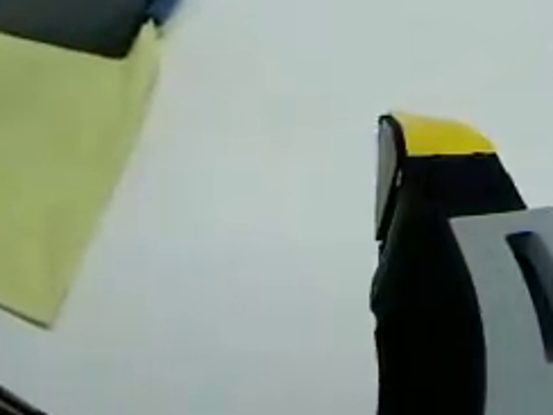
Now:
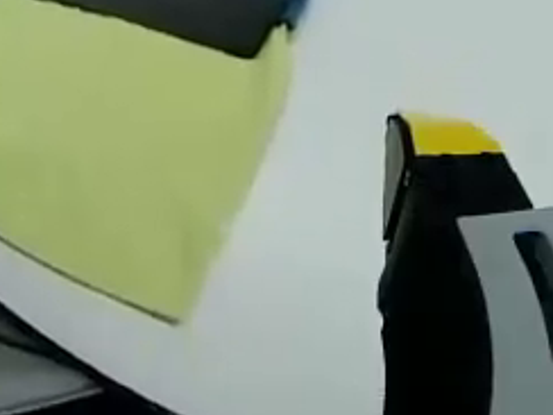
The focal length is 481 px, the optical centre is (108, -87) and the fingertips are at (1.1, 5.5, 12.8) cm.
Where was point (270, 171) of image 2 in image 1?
[134, 170]
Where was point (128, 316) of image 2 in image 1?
[7, 321]
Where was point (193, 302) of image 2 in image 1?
[60, 305]
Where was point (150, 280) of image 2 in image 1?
[24, 285]
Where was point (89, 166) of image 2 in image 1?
out of view
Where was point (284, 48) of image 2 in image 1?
[152, 44]
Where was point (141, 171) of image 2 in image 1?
[16, 179]
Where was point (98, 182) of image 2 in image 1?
out of view
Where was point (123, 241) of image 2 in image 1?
[1, 248]
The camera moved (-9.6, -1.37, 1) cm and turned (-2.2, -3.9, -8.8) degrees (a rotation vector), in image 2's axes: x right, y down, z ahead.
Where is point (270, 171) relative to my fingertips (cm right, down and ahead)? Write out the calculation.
Same point in image 1: (134, 170)
Lens distortion: too large to triangulate
Estimated depth ≈ 27.3 cm
Right of the camera ≈ 10.8 cm
Down from the camera ≈ 17.1 cm
Offset = (right, down, depth) - fingertips = (10.8, 17.1, 27.3) - (1.1, 5.5, 12.8) = (9.7, 11.6, 14.5) cm
Would the fingertips close on that exact spot? no
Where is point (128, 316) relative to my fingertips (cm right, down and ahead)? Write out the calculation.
Same point in image 1: (7, 321)
Lens distortion: too large to triangulate
Estimated depth ≈ 20.8 cm
Right of the camera ≈ 1.2 cm
Down from the camera ≈ 23.6 cm
Offset = (right, down, depth) - fingertips = (1.2, 23.6, 20.8) - (1.1, 5.5, 12.8) = (0.1, 18.1, 8.0) cm
Would the fingertips close on that exact spot? no
